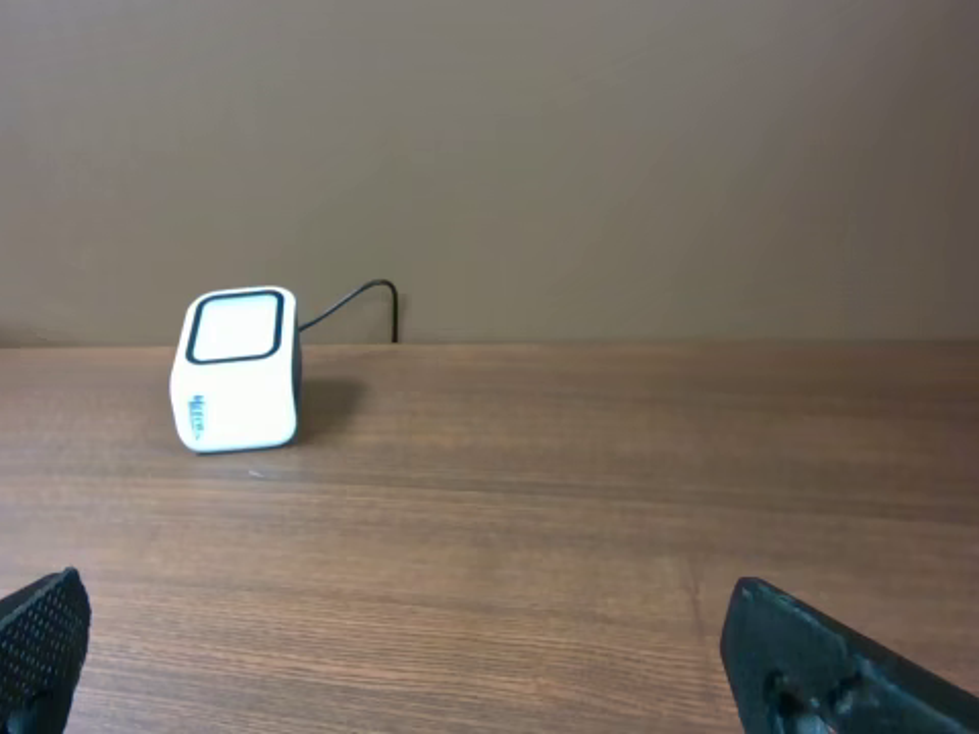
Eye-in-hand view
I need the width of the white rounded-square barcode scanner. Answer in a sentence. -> Edge to edge, the white rounded-square barcode scanner spans 9.2 cm.
